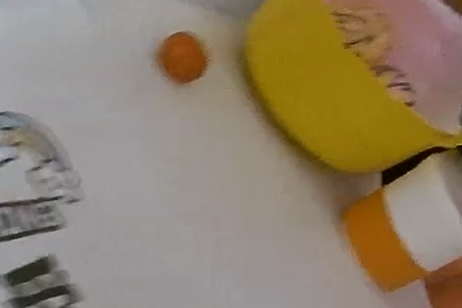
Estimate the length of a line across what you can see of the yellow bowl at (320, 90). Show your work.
Actual size ≈ 15.9 cm
Edges: (264, 1), (401, 160)
Size in pixels = √((401 − 264)² + (160 − 1)²) = 210 px
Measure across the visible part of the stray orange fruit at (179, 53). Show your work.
Actual size ≈ 3.3 cm
Edges: (168, 36), (197, 79)
Size in pixels = √((197 − 168)² + (79 − 36)²) = 52 px
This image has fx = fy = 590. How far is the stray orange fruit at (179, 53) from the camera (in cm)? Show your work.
Distance from the camera = focal length × actual size ÷ size in pixels = 590 × 3.3 ÷ 52 = 37.4 cm
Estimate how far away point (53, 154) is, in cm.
24.3
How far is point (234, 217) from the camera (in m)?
0.334
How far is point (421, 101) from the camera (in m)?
0.440
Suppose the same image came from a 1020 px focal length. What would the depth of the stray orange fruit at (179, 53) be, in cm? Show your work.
Distance from the camera = focal length × actual size ÷ size in pixels = 1020 × 3.3 ÷ 52 = 64.7 cm
